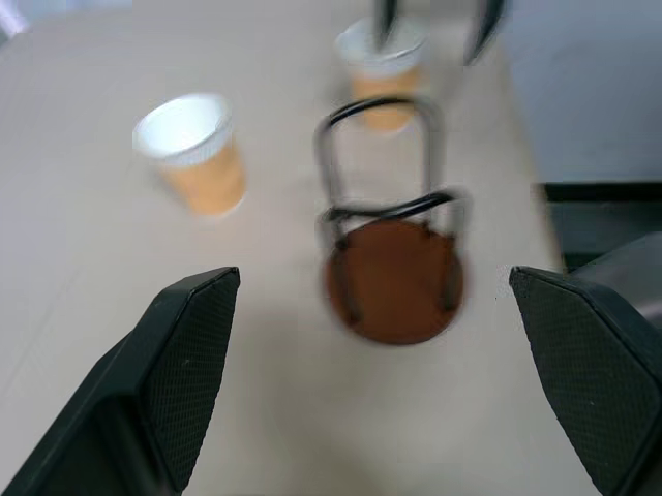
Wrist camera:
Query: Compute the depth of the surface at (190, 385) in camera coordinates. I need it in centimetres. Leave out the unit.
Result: 7.2
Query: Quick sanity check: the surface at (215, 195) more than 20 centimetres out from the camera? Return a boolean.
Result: true
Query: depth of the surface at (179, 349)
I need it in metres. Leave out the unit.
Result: 0.069
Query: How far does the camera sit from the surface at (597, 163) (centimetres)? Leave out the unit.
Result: 91.8
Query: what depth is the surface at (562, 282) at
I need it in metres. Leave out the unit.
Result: 0.083
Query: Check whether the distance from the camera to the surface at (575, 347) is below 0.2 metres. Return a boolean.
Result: true
